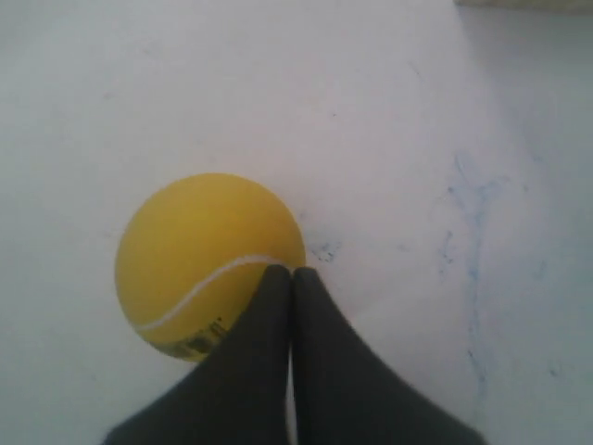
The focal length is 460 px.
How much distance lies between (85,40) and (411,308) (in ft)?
0.538

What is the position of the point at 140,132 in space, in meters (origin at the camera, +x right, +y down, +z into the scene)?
(-0.060, -0.027, 0.177)

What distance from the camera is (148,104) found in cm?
17.8

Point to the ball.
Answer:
[199, 251]

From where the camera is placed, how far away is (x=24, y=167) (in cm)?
17.6

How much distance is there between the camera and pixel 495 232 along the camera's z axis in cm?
18.3

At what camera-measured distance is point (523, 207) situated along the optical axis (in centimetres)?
18.4

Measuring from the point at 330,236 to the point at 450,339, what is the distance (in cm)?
6.2

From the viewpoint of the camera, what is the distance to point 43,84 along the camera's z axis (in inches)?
6.95

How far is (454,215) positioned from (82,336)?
151 millimetres

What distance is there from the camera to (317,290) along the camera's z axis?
114mm

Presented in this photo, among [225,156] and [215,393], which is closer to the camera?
[215,393]

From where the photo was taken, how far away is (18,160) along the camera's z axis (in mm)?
175

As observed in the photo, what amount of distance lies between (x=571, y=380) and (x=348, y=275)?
9.8 cm

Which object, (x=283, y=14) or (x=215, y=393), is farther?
(x=283, y=14)

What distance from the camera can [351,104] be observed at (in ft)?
0.595

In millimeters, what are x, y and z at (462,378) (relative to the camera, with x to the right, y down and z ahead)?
(66, 69, 181)

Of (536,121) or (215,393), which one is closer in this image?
(215,393)
